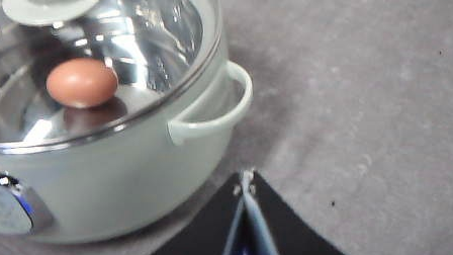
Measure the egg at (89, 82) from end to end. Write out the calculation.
Actual size: about 5.8 cm
Edges: (47, 82), (117, 82)
Size in the image = 117 - 47 = 70 px
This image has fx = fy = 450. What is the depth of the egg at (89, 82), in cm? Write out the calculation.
Depth = focal length * actual size / size in the image = 450 * 5.8 / 70 = 37.3 cm
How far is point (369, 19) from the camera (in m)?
0.560
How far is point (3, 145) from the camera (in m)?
0.274
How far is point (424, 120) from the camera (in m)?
0.447
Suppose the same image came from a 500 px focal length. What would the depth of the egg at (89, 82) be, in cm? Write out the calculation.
Depth = focal length * actual size / size in the image = 500 * 5.8 / 70 = 41.4 cm
